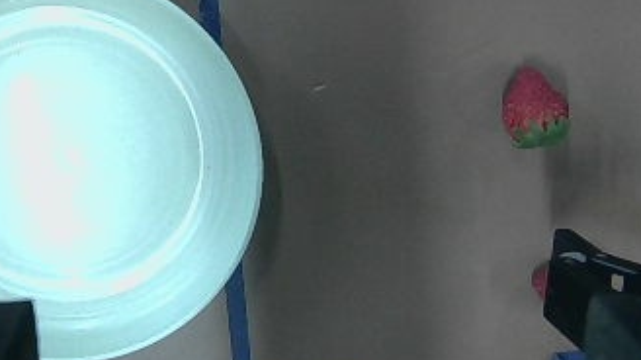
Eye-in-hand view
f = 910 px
<question>the strawberry near (534, 108) broader than 10 mm
A) No
B) Yes</question>
<answer>B) Yes</answer>
